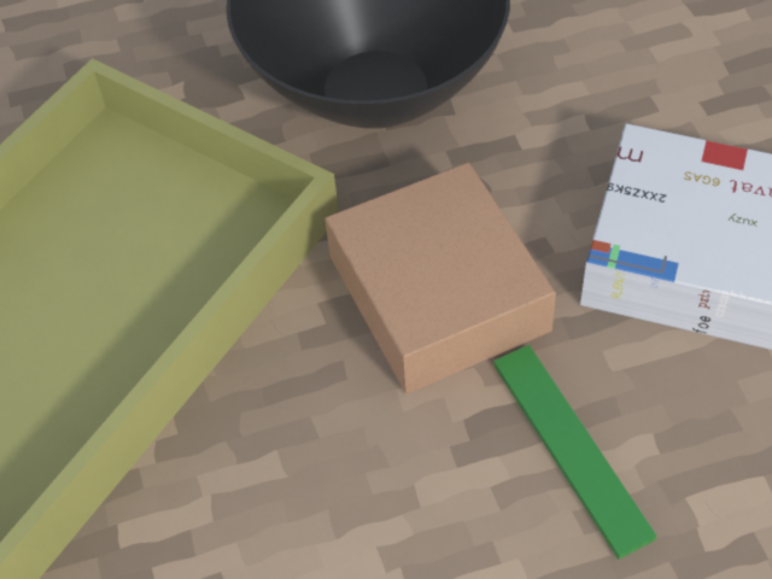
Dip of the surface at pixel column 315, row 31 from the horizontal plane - 50°
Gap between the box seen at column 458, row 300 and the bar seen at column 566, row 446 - 0.4 centimeters
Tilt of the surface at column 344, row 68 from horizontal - 1°
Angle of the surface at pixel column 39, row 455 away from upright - 90°
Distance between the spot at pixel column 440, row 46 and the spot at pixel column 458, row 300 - 18.3 centimeters
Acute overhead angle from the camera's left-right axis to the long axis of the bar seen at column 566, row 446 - 64°
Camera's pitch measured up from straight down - 35°
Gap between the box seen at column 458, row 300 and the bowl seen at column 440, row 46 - 3.3 centimeters
